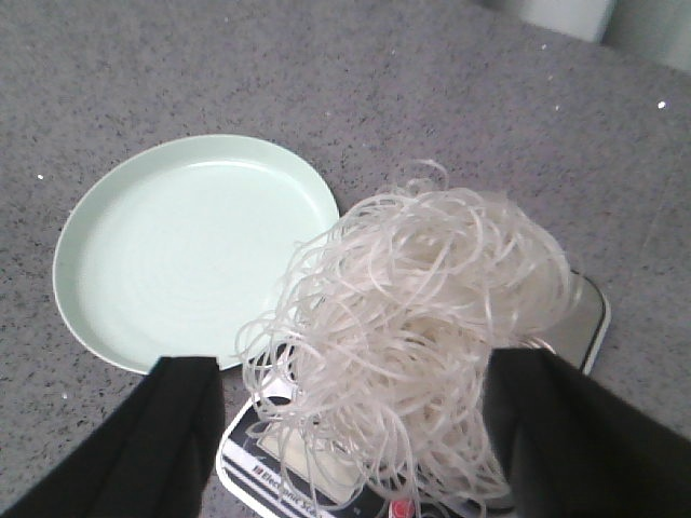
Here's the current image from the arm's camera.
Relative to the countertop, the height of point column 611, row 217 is 0 mm.
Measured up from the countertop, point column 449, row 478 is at 28 mm.
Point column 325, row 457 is 21 mm above the countertop.
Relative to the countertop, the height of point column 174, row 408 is 221 mm.
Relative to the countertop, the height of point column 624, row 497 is 233 mm.
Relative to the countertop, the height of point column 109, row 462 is 229 mm.
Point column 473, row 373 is 78 mm above the countertop.
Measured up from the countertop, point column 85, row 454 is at 228 mm.
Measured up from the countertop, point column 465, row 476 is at 35 mm.
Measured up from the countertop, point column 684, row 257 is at 0 mm.
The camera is 308 mm above the countertop.
